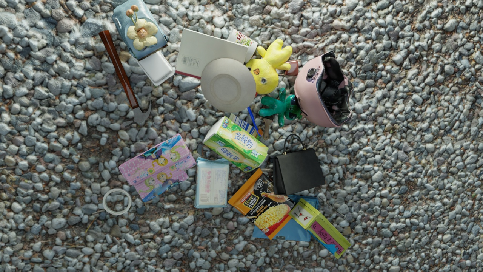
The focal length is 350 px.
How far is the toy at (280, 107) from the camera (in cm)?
117.7
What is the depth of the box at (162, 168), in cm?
117.1
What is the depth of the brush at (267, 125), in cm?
119.1
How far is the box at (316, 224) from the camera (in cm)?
122.8
